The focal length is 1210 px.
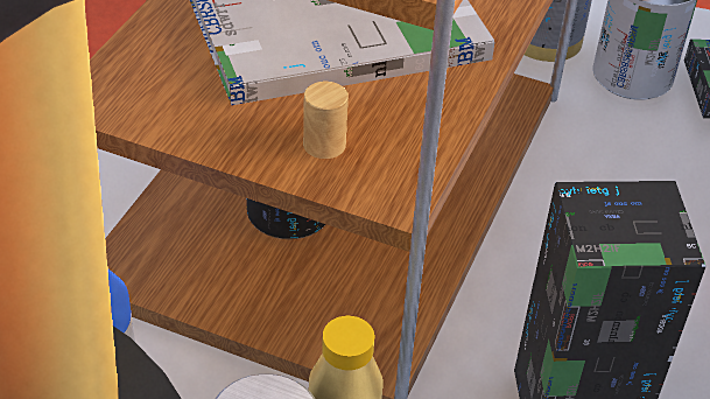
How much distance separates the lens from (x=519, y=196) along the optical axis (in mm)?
989

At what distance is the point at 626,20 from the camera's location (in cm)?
103.4

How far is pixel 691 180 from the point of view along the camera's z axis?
101.2 cm

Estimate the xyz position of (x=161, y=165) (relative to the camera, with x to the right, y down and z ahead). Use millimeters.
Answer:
(-121, -22, 756)

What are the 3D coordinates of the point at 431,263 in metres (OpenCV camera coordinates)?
(0.058, 0.048, 0.910)

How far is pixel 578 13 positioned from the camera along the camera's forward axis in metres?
1.09

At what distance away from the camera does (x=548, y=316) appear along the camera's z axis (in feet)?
2.46

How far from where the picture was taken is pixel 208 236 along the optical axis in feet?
3.02

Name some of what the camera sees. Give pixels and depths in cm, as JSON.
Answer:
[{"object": "box", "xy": [605, 314], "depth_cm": 70.9}]

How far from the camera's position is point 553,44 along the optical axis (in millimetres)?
1108

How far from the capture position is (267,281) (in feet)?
2.92
